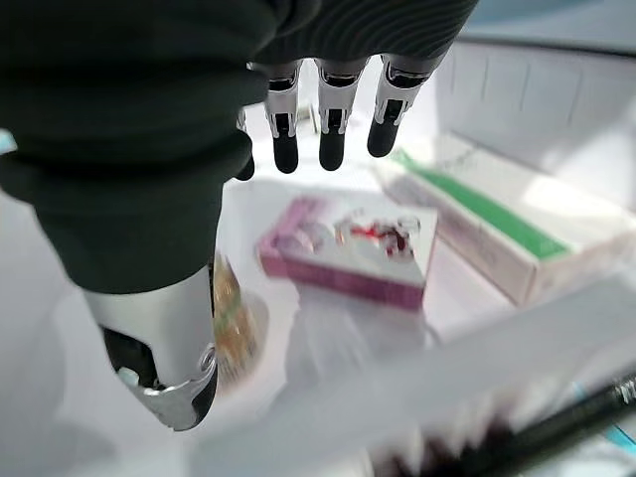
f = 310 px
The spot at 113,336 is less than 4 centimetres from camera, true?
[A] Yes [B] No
B
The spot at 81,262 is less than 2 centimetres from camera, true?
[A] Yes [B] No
B
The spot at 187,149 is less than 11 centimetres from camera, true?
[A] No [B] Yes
B
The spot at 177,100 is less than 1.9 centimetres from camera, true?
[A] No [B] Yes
A
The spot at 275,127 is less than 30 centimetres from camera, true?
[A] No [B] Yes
B
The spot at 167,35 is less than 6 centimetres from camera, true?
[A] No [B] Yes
B
